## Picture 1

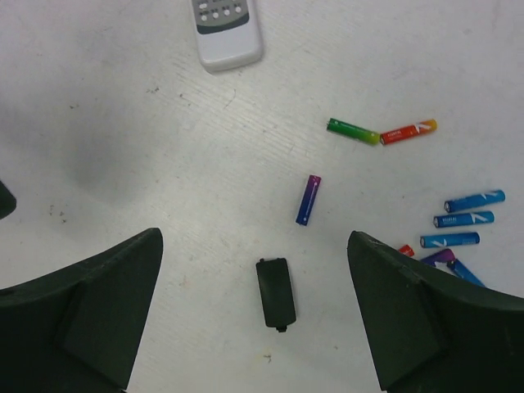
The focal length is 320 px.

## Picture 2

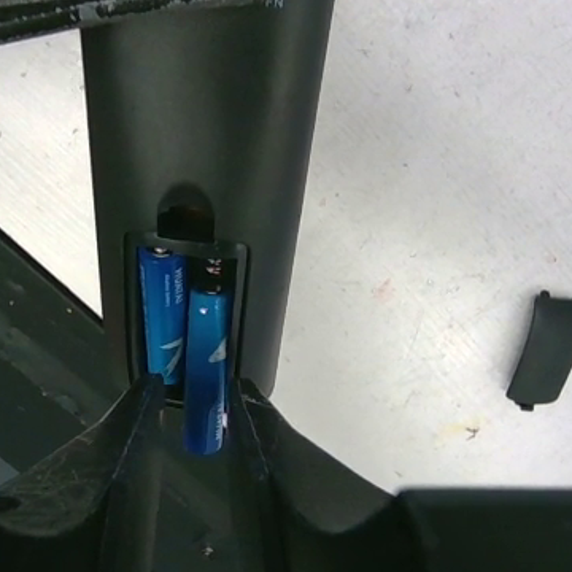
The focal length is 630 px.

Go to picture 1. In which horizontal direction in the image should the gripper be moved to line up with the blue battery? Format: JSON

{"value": "right"}

